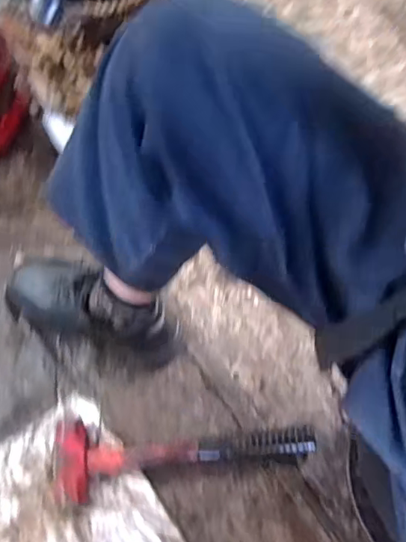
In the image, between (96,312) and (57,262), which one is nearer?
(96,312)

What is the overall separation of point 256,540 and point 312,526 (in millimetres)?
70

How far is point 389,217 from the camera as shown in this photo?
396 millimetres

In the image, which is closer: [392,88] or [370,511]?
[370,511]

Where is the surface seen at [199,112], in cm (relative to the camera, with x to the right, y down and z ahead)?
(-0.3, -10.9, 38.4)

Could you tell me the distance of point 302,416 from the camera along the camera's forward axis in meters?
0.72

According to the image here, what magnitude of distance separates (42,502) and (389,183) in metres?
0.54

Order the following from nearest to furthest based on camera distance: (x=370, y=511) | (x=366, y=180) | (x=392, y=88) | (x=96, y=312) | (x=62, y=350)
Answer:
(x=366, y=180)
(x=370, y=511)
(x=96, y=312)
(x=62, y=350)
(x=392, y=88)

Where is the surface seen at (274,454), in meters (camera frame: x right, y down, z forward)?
(0.088, 0.231, 0.697)

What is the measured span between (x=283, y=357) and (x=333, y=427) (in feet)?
0.36

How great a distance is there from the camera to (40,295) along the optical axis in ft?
2.54

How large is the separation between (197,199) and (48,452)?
1.411 feet

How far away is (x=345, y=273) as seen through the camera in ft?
1.36

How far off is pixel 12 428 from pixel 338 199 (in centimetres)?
53.7

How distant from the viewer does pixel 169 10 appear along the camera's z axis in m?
0.39

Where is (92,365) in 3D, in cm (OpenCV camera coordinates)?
(-15.5, 13.3, 75.8)

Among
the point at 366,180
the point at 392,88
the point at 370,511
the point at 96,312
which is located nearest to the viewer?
the point at 366,180

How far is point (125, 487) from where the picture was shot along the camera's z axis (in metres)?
0.67

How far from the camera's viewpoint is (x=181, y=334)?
2.517ft

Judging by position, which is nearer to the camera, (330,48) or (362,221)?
(362,221)

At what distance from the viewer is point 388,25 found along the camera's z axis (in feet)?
3.33

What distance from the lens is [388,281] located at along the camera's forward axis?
15.87 inches

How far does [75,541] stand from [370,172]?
0.52 m
